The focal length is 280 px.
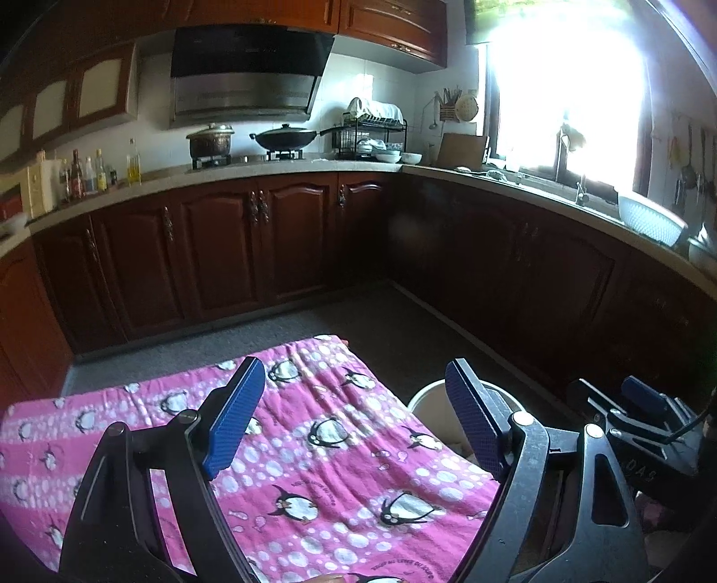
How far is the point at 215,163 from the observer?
1.169 meters

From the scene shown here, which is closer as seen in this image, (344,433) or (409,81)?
(344,433)

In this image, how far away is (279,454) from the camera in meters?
0.298

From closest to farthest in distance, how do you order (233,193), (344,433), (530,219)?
1. (344,433)
2. (530,219)
3. (233,193)

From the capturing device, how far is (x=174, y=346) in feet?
3.818

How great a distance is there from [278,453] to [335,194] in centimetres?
124.8

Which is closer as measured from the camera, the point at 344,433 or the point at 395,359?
the point at 344,433

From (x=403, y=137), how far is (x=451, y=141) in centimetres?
35.2

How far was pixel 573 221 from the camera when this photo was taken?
0.724m

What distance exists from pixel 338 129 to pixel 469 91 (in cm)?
101.9

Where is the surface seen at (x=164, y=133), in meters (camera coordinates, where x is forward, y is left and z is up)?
(1.121, 1.109, 0.935)

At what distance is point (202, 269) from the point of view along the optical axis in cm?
113.9

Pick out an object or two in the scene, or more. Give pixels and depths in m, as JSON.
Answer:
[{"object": "dish rack", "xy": [374, 135], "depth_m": 1.799}, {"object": "wok", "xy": [287, 139], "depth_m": 1.249}, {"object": "pot", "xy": [211, 141], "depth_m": 1.041}, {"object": "pink penguin cloth", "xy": [341, 453], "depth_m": 0.304}]

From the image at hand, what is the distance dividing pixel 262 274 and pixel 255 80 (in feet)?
3.947

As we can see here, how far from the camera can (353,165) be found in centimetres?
130.6

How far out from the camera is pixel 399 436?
0.322m

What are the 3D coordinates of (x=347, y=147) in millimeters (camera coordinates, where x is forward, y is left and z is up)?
(1694, 55, 991)

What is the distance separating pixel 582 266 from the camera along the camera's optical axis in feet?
2.412
